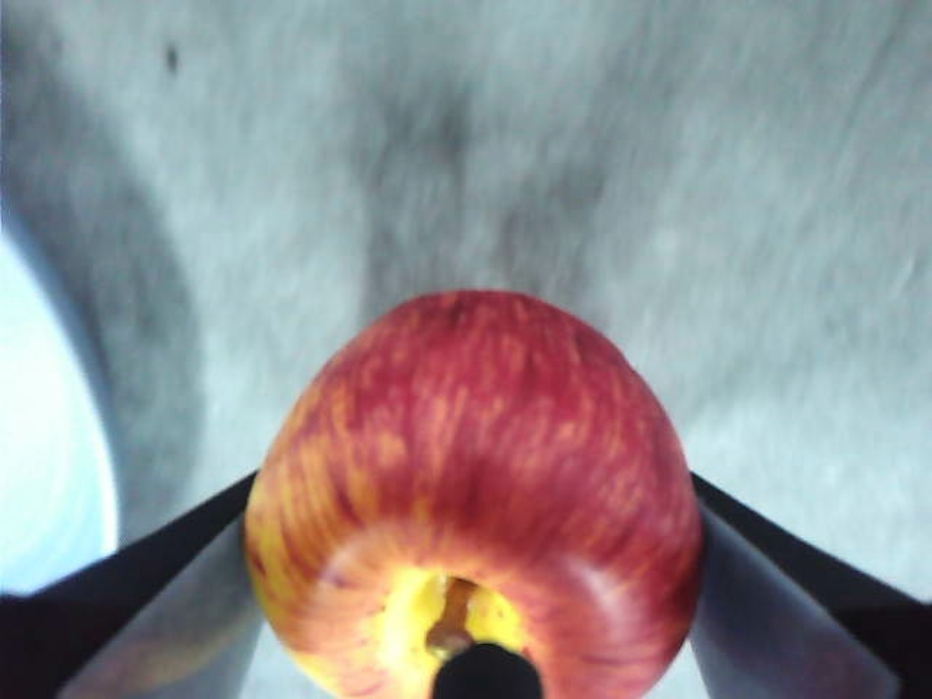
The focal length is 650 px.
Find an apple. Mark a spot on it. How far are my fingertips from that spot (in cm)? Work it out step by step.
Where the fingertips would meet: at (477, 474), depth ≈ 13.4 cm
Apple: at (475, 466), depth ≈ 7.9 cm
Forward = object depth − fingertip depth = 7.9 − 13.4 = -5.5 cm
Right of the fingertips ≈ 0.0 cm
Down from the fingertips ≈ -1.2 cm
Distance = √(forward² + right² + down²) = √((-5.5)² + 0.0² + (-1.2)²) = 5.6 cm
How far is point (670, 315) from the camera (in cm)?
14.1
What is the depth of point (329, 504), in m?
0.08
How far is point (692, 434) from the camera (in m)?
0.15
